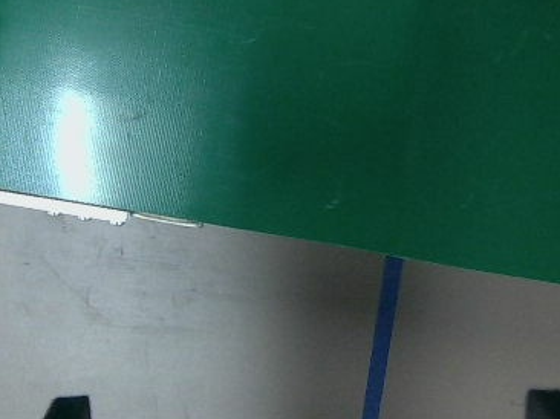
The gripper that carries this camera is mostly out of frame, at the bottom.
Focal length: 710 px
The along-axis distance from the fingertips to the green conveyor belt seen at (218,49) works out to 15.9 centimetres.
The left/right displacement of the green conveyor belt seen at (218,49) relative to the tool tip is 2.5 centimetres to the left.
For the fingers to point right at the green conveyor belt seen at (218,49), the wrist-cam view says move up.
